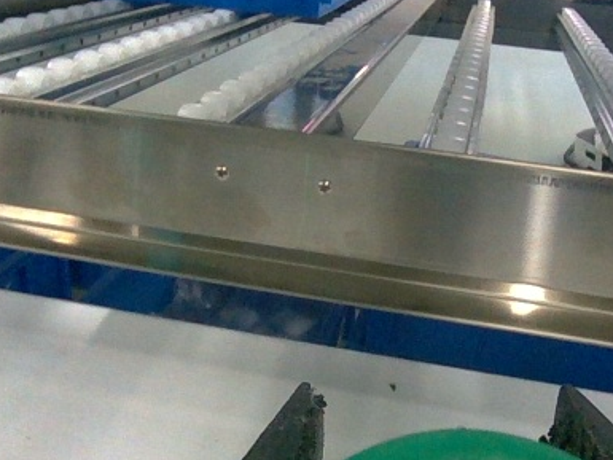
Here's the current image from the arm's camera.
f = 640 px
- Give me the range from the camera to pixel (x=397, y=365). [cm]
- 42.3 centimetres or so.
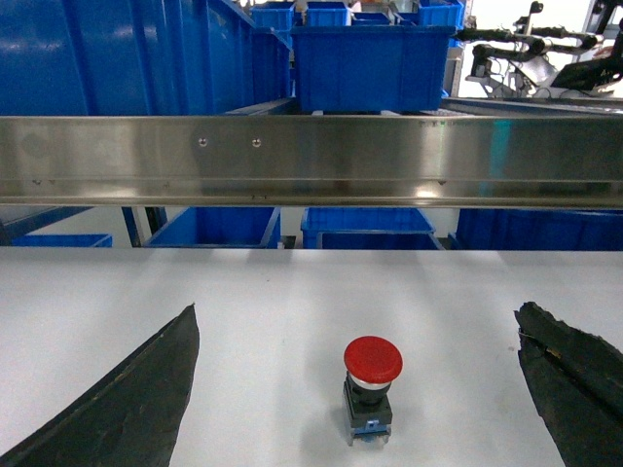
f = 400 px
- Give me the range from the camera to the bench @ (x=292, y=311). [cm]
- 40.4 centimetres or so.
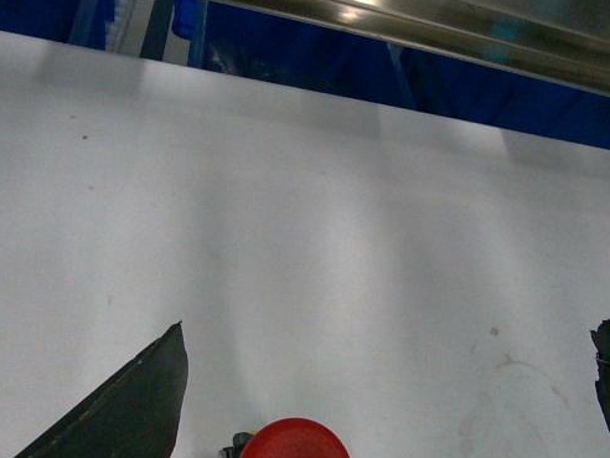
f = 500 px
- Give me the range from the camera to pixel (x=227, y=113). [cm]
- 31.5 centimetres or so.
